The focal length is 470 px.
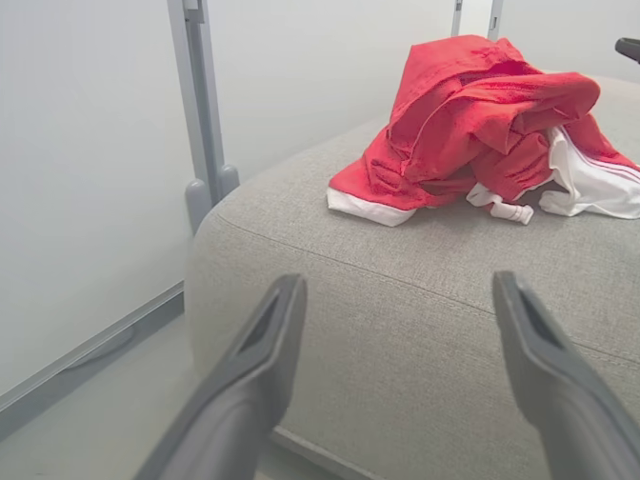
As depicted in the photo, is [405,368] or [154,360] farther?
[154,360]

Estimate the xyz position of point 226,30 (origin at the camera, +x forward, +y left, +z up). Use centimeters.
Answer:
(77.8, 14.4, 33.1)

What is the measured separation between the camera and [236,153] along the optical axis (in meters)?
0.878

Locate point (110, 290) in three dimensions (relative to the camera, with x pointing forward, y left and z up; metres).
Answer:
(0.737, 0.299, -0.075)

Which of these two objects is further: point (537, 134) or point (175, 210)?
point (175, 210)

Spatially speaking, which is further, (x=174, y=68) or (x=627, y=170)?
(x=174, y=68)

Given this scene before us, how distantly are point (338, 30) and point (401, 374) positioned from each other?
0.832m

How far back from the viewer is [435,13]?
131.6cm

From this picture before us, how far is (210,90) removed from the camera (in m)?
0.786

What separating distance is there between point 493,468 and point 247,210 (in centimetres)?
33.0

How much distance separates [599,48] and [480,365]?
1.290 m

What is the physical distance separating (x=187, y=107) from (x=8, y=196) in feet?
0.909

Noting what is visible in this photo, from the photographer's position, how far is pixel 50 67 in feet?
1.922

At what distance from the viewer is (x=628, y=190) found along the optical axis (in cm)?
38.5

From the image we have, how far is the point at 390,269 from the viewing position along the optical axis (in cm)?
38.8

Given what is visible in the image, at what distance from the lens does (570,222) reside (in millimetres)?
389

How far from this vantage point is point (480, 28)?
1.417 metres

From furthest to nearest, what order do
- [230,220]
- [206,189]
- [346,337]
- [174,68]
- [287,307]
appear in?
[206,189]
[174,68]
[230,220]
[346,337]
[287,307]

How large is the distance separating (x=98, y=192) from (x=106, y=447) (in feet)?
1.101

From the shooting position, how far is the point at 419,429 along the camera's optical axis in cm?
38.9

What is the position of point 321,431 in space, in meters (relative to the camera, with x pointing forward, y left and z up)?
(0.474, -0.002, -0.195)

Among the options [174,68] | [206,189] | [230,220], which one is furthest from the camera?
[206,189]
